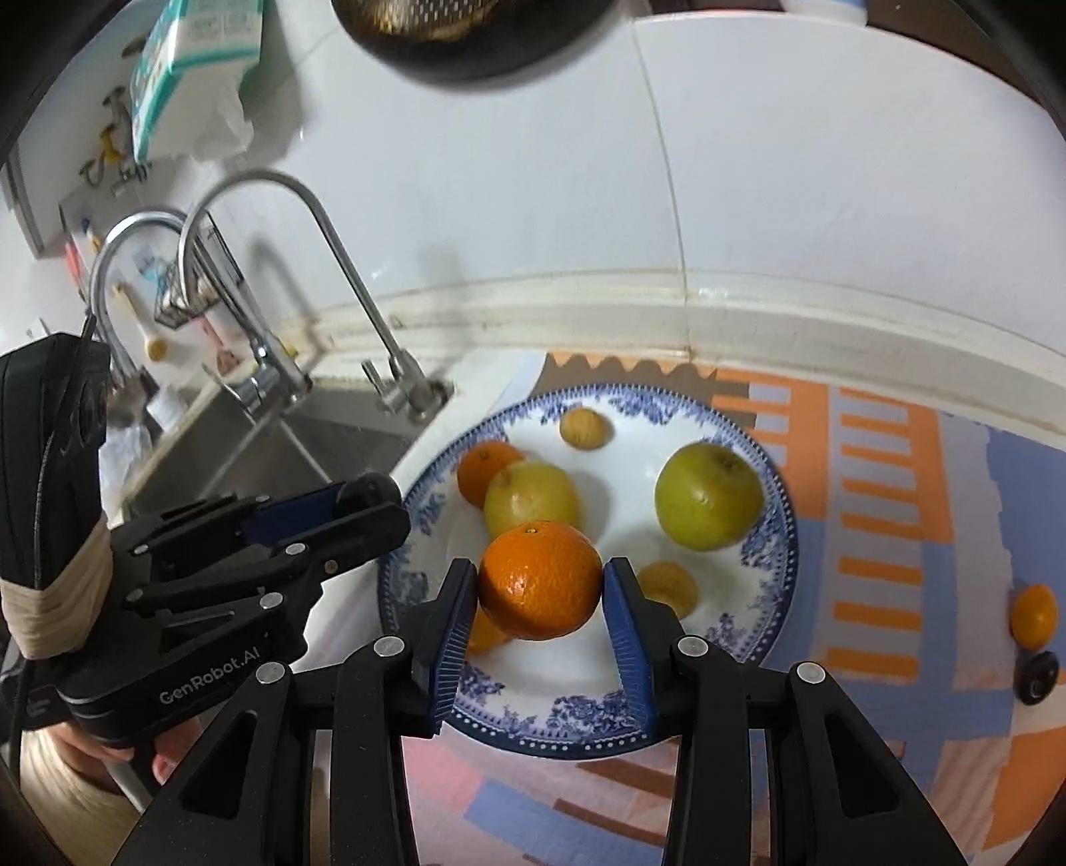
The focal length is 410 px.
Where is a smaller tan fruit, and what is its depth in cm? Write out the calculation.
Position in the image: (583, 428)
Opposite edges: (562, 416), (606, 442)
Apparent size = √((606 - 562)² + (442 - 416)²) = 51 px
Physical size ≈ 3.0 cm
Distance from the camera = focal length · physical size / apparent size = 410 · 3.0 / 51 = 24.1 cm
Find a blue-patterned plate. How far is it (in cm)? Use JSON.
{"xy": [549, 699], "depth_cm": 15.0}
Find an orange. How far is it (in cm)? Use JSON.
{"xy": [541, 572], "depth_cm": 11.3}
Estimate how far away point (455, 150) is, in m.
0.246
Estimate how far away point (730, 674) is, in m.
0.067
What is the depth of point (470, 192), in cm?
27.4
